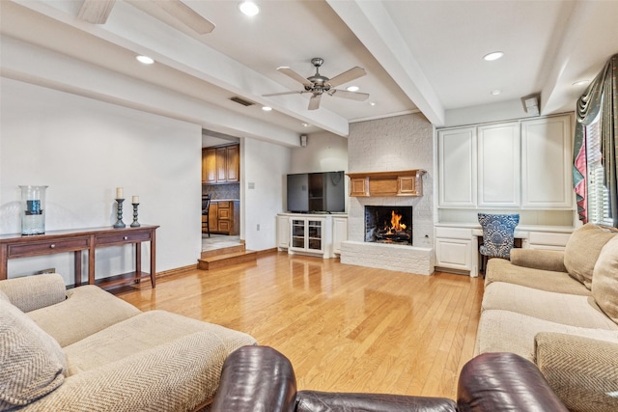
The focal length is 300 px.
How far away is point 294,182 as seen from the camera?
6621 millimetres

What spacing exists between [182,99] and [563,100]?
4891mm

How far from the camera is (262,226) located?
6312 mm

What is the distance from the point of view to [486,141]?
4.59m

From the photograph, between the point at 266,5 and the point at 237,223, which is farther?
the point at 237,223

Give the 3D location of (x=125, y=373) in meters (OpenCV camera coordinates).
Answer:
(-0.60, 0.55, 0.99)

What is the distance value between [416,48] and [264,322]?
300cm

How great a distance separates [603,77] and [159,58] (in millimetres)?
3856

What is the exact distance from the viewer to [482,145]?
15.1 feet

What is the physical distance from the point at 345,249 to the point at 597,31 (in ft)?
13.2

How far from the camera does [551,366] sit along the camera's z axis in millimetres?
1131

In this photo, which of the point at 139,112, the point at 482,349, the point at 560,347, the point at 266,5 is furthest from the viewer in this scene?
the point at 139,112

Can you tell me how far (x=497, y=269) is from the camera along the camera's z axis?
110 inches

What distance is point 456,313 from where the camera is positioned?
305 centimetres

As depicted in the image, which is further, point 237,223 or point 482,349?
point 237,223

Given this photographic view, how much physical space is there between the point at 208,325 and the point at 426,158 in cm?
422

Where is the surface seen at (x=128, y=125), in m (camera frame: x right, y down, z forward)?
(-2.45, -1.09, 4.11)

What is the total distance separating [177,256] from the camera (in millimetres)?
4711

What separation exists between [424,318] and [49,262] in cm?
409

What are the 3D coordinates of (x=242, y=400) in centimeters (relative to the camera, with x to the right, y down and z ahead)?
(-19, 56, 87)

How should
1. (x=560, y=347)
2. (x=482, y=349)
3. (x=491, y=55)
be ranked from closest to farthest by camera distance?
1. (x=560, y=347)
2. (x=482, y=349)
3. (x=491, y=55)

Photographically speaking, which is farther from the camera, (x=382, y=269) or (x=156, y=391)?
(x=382, y=269)

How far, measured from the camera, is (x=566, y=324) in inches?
66.2
